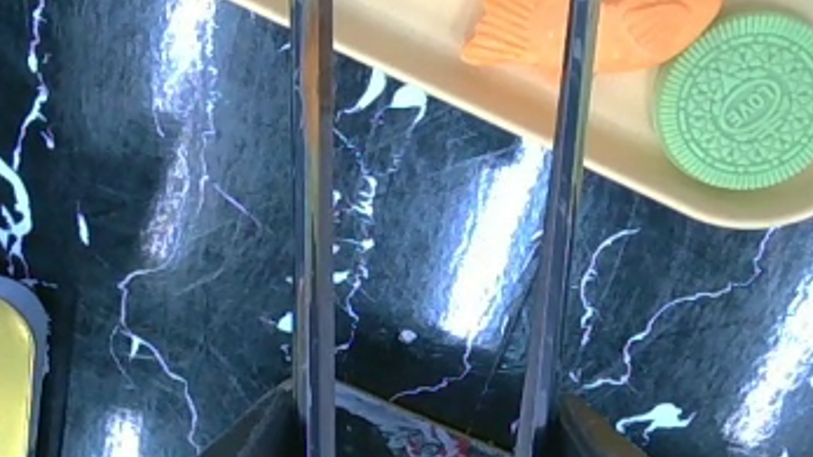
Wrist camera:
Would taping a card over the left half of the image leave the green disc mostly uncovered? Format: JSON Answer: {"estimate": "yes"}
Is the green disc in the direction the gripper goes when it moves left in the camera image? Format: JSON Answer: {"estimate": "no"}
